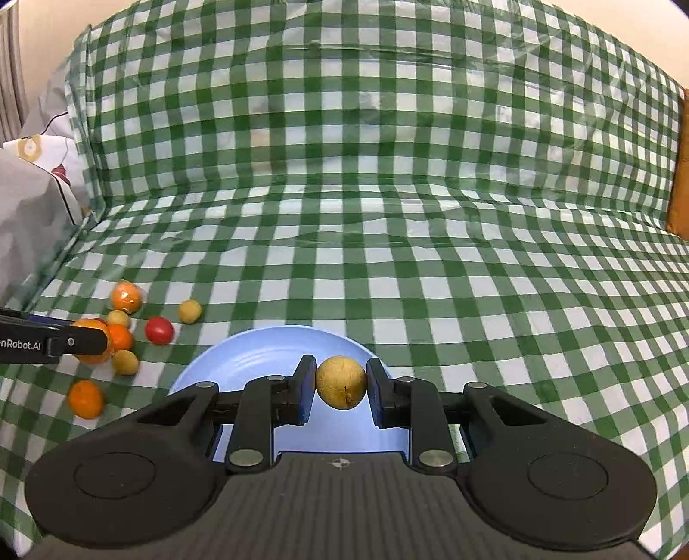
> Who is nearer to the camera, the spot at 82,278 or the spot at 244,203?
The spot at 82,278
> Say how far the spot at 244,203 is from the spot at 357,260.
22 cm
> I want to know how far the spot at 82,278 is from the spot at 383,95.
55 cm
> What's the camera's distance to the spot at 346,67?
44 cm
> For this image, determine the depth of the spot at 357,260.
39 cm
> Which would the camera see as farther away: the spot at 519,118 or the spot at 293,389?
The spot at 519,118
